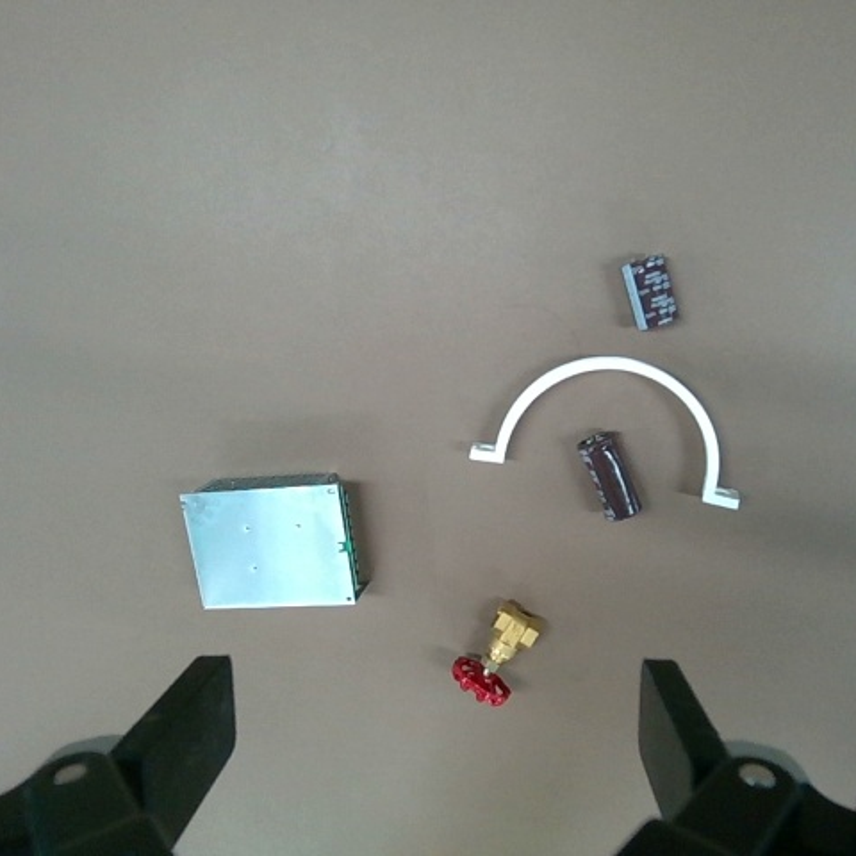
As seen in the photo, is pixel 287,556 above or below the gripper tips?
above
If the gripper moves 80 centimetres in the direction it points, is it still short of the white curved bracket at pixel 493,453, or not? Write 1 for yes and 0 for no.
0
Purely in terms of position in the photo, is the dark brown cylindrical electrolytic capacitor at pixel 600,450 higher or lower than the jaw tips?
higher
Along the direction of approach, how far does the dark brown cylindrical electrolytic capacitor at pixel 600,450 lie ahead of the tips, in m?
0.341 metres
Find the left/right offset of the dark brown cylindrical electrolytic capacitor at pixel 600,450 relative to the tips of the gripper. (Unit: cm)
right by 9.7 centimetres
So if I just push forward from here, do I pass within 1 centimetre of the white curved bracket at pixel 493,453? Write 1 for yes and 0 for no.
0
